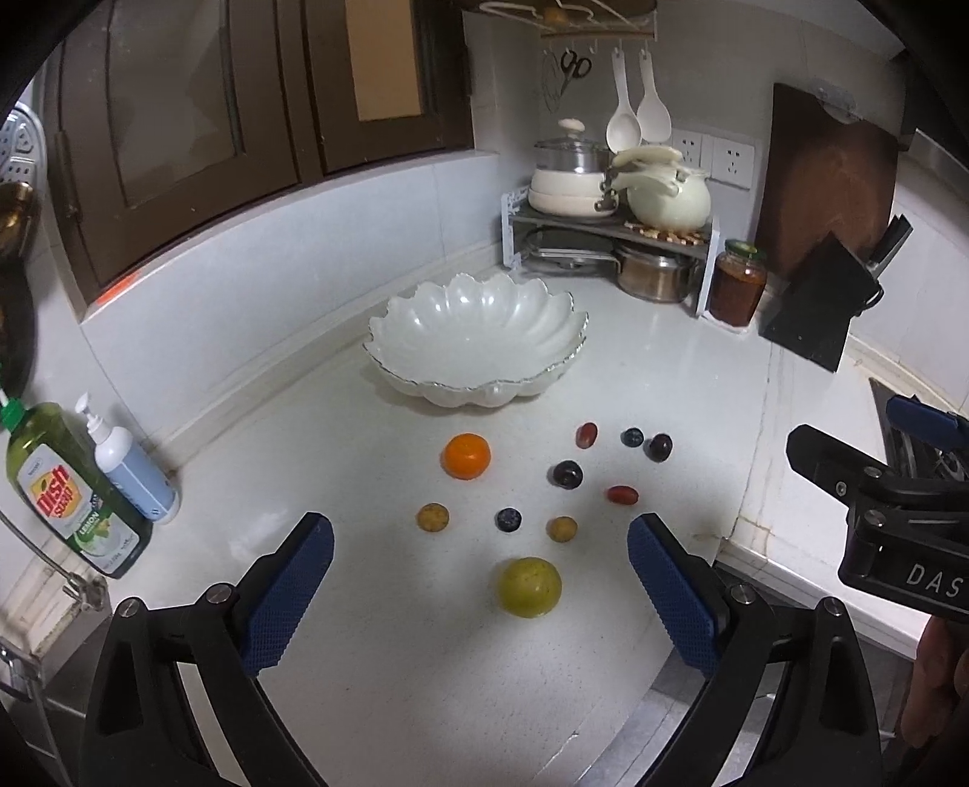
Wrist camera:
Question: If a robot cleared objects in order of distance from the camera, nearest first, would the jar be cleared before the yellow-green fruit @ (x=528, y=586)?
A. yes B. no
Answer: B. no

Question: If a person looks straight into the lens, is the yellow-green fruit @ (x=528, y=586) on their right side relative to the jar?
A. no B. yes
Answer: B. yes

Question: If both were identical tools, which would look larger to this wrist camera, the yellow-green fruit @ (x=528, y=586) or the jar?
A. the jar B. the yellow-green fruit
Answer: B. the yellow-green fruit

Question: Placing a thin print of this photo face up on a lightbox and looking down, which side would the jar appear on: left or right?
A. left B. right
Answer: B. right

